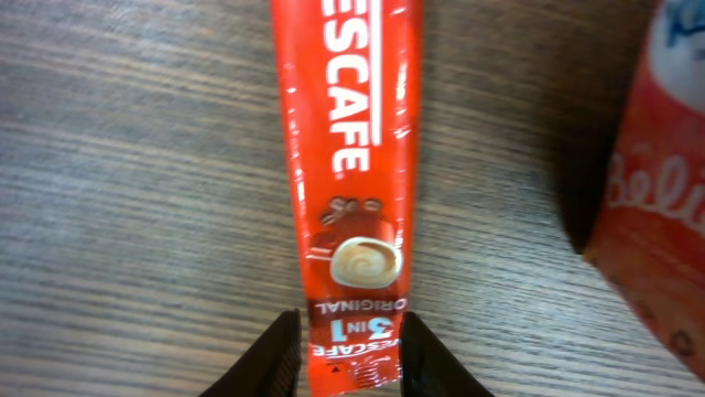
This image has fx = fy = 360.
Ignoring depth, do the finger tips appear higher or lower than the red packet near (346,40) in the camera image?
The finger tips are lower in the camera image.
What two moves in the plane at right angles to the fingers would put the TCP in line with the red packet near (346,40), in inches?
Correction is 0 inches left and 3 inches up.
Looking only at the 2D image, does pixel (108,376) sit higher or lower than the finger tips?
In the 2D image, pixel (108,376) appears lower than the finger tips.
